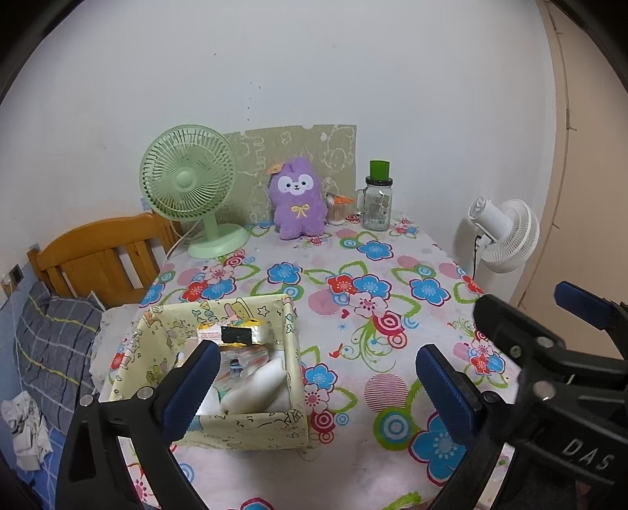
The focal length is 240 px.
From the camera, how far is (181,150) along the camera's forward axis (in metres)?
0.374

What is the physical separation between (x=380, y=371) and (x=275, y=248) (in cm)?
38.5

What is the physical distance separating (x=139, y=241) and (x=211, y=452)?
0.707 meters

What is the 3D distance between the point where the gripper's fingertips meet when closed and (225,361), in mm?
112

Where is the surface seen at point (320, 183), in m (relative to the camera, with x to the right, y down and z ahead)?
(0.010, -0.245, 0.617)

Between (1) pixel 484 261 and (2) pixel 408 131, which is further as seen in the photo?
(1) pixel 484 261

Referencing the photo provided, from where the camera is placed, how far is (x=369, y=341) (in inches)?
13.27

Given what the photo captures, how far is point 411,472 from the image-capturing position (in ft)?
0.574

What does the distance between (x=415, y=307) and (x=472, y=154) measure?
2.259 feet

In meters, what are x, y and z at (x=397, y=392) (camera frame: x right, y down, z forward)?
(0.101, 0.147, 0.264)

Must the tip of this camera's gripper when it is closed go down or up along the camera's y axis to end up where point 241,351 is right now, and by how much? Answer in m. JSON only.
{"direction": "down", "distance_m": 0.037}

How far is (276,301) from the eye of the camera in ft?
0.920

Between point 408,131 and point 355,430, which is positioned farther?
point 408,131

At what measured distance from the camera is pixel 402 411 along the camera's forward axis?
0.241 m

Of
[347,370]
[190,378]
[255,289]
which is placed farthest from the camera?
[255,289]

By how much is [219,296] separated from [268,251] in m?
0.178

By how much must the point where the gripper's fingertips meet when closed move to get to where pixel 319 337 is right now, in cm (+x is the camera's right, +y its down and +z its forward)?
(0.5, 5.8, 21.4)

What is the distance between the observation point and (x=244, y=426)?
15.3cm

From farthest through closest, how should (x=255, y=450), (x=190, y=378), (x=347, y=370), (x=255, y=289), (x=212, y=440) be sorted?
(x=255, y=289)
(x=347, y=370)
(x=255, y=450)
(x=212, y=440)
(x=190, y=378)

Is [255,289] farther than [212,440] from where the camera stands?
Yes

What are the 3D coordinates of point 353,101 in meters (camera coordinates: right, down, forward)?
(0.106, -0.488, 0.547)

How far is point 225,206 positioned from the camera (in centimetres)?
67.1

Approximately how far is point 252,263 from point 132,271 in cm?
57.0

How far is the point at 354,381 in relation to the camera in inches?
11.06

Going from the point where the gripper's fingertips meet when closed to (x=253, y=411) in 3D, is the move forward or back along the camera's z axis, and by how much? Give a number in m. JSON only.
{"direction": "forward", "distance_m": 0.048}

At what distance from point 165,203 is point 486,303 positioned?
54.0 centimetres

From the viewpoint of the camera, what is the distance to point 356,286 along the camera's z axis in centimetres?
44.1
